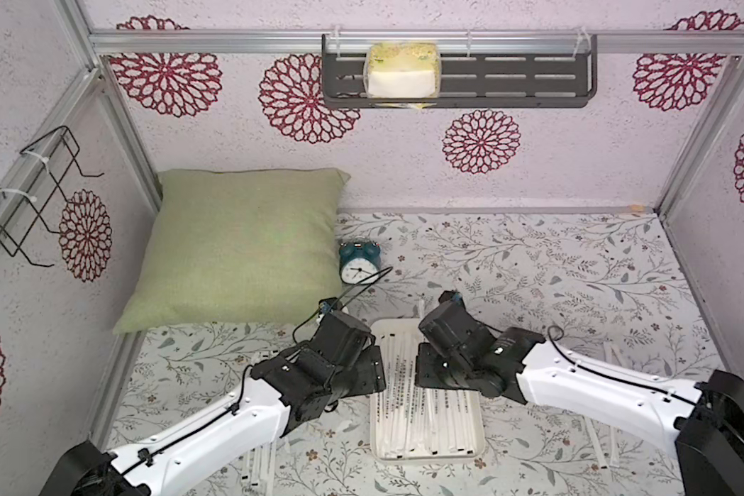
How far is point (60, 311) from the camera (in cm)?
91.4
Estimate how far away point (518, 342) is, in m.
0.63
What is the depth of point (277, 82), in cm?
103.7
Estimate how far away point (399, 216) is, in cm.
123.5
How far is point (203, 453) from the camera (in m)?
0.49
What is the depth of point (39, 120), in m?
0.84
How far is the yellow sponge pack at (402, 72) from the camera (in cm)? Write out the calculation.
Actual span ≈ 10.9 cm
Opposite edges: (402, 41), (402, 103)
Apparent span = 103 - 41 = 62 px
Focal length ≈ 530 px
Depth = focal length × actual span / apparent span = 530 × 10.9 / 62 = 93.2 cm
